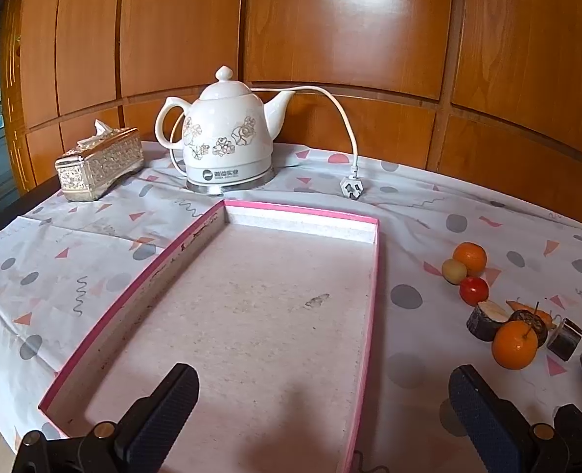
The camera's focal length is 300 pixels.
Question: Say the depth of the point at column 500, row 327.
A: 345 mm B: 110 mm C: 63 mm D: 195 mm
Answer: D

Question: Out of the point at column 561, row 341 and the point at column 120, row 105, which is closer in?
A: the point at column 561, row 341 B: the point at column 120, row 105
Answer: A

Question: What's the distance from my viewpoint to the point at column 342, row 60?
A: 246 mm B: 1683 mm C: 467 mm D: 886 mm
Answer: C

